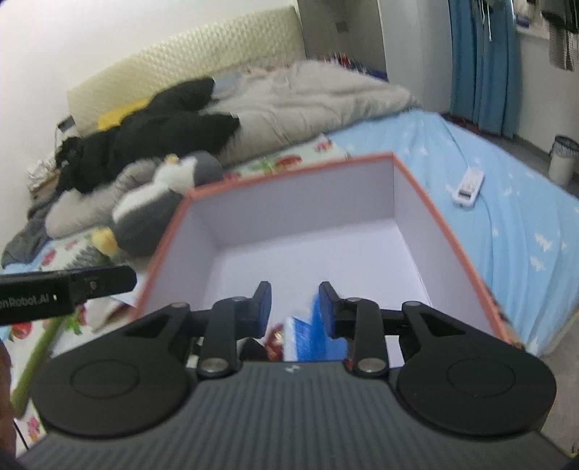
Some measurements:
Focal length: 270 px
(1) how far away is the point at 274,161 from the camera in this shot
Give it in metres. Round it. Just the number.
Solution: 0.66
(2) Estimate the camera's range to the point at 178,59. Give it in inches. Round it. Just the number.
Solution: 58
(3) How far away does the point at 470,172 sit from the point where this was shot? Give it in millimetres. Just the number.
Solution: 454
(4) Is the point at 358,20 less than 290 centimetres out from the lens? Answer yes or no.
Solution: Yes.
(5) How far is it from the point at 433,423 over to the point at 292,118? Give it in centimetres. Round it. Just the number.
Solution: 74
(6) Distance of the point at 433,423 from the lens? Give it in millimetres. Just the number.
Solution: 38
